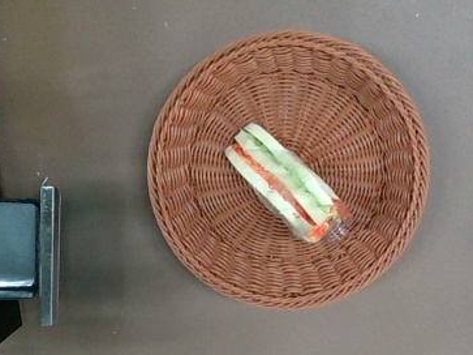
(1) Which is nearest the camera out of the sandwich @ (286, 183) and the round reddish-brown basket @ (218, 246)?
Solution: the sandwich
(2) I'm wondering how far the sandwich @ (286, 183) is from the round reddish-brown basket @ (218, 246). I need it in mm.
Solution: Best guess: 137 millimeters.
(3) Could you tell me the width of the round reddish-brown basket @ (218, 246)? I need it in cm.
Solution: About 29.2 centimeters.
